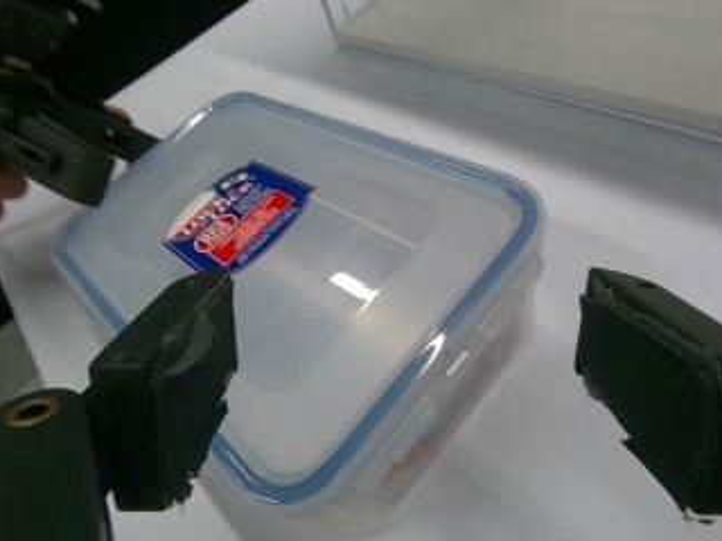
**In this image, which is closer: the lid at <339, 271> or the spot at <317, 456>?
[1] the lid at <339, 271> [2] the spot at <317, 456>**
[2]

